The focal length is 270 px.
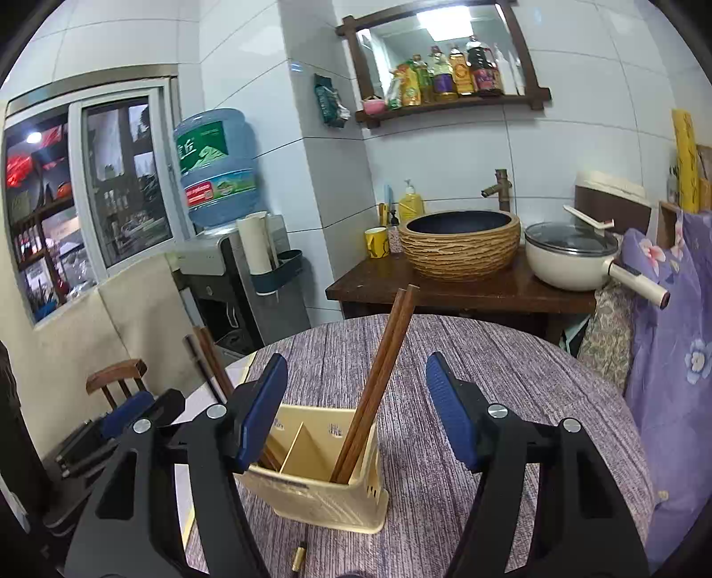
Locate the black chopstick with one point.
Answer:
(200, 369)

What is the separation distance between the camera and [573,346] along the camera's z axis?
54.5 cm

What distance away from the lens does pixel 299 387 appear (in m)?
0.448

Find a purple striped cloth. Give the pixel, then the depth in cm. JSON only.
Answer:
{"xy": [512, 378], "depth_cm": 36.5}

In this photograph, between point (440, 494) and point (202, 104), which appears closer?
point (440, 494)

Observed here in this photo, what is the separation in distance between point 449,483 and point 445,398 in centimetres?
24.3

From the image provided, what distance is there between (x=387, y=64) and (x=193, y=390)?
1529mm

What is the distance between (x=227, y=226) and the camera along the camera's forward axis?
777 mm

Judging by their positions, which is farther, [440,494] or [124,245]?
[124,245]

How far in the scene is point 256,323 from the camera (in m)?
0.821

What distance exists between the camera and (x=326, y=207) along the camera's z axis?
85.9 cm

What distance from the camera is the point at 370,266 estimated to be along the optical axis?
0.980 m

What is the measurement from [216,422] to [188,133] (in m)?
0.878

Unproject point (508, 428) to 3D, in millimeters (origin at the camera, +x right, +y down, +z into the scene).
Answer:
(47, 44, 67)

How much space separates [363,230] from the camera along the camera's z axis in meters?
1.050

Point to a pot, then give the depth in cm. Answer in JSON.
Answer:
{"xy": [574, 258], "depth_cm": 46.3}

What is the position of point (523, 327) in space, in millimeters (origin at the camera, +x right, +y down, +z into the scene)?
(447, 107, 631)

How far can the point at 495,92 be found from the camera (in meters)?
0.632

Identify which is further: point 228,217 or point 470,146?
point 470,146

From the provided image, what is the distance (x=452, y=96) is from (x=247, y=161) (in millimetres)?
728

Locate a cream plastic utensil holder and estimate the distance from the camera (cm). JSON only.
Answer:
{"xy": [321, 489], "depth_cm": 14.7}
